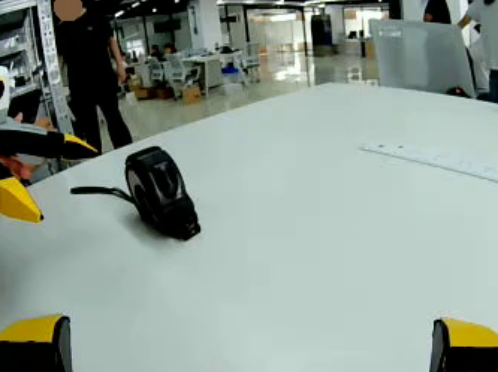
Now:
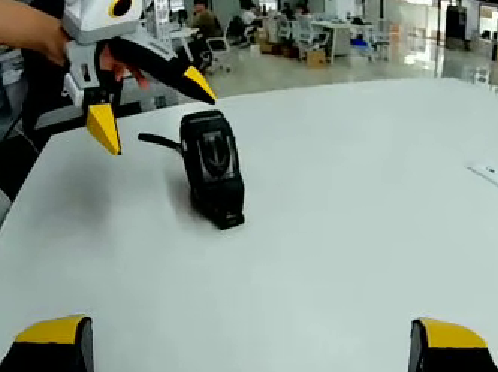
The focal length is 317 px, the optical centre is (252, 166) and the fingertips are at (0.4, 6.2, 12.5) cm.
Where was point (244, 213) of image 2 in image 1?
[199, 224]
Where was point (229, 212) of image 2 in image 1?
[188, 224]
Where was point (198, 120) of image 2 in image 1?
[144, 156]
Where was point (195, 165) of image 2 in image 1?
[150, 192]
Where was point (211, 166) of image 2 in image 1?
[166, 190]
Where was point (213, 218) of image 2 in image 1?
[173, 234]
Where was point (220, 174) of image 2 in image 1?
[172, 195]
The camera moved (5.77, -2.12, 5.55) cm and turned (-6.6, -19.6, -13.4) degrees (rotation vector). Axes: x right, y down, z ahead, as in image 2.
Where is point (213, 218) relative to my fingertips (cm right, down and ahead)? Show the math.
Match in image 1: (173, 234)
Lens distortion: small
Corrected for the turn = (173, 234) rotated by (6.6, 19.6, 13.4) degrees = (274, 188)
Disparity in x = 274 - 213 = 61 px
Pixels from centre = 274 - 252 = 22 px
Depth = (focal length · move right - pixels from centre · move ahead) / disparity = (317 · 5.77 - 22 · 5.55) / 61 = (1829.09 - 122.1) / 61 = 1706.99 / 61 = 28.0 cm
Right of the camera = (x - centre x) · depth / focal length = (213 - 252) · 28.0 / 317 = -3.4 cm
Down from the camera = (y - centre y) · depth / focal length = (218 - 166) · 28.0 / 317 = 4.6 cm
Offset = (right, down, depth) - fingertips = (-3.4, 4.6, 28.0) - (0.4, 6.2, 12.5) = (-3.8, -1.6, 15.5) cm
Between the fingers? no
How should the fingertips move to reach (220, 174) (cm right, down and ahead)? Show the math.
Match in image 1: (172, 195)
Lens distortion: small
Corrected for the turn = (172, 195) rotated by (6.6, 19.6, 13.4) degrees = (281, 152)
Disparity in x = 281 - 220 = 61 px
Pixels from centre = 281 - 252 = 29 px
Depth = (focal length · move right - pixels from centre · move ahead) / disparity = (317 · 5.77 - 29 · 5.55) / 61 = (1829.09 - 160.95) / 61 = 1668.14 / 61 = 27.3 cm
Right of the camera = (x - centre x) · depth / focal length = (220 - 252) · 27.3 / 317 = -2.8 cm
Down from the camera = (y - centre y) · depth / focal length = (174 - 166) · 27.3 / 317 = 0.7 cm
Offset = (right, down, depth) - fingertips = (-2.8, 0.7, 27.3) - (0.4, 6.2, 12.5) = (-3.2, -5.5, 14.8) cm
Between the fingers? no
